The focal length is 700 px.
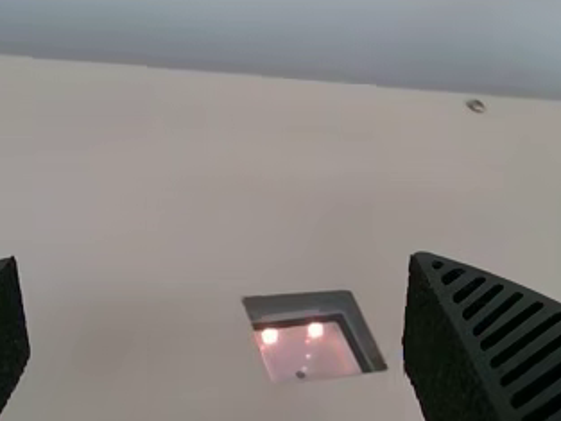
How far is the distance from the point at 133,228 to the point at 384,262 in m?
0.140

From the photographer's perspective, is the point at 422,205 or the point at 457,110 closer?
the point at 422,205

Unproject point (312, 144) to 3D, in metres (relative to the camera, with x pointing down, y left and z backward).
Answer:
(-0.042, -0.021, -0.460)

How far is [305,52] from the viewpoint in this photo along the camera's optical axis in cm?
55.2

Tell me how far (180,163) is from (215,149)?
0.096ft

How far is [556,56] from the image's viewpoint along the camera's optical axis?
0.637 m

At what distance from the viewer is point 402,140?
1.623ft

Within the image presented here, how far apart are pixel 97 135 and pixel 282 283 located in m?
0.140

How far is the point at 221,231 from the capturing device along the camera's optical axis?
37.3 cm

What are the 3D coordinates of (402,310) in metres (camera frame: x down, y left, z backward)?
(0.053, -0.064, -0.369)

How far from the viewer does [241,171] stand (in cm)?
41.6

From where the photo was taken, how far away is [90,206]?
358 millimetres

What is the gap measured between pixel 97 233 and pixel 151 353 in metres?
0.075

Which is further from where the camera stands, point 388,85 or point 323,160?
point 388,85

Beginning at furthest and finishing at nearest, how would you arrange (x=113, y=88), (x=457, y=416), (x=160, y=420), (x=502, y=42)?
(x=502, y=42), (x=113, y=88), (x=160, y=420), (x=457, y=416)

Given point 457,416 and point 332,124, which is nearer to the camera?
point 457,416

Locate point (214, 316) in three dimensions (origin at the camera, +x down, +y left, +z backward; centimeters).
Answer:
(5.0, 3.2, -32.9)

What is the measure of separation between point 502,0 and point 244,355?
1.313 ft

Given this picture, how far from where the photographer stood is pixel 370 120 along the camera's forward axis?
19.82 inches

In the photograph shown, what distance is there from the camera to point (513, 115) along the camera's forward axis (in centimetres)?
57.3

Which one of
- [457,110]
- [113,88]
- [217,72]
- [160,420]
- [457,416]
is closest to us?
[457,416]

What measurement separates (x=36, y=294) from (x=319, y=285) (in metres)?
0.142

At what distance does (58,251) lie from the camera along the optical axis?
0.330 m
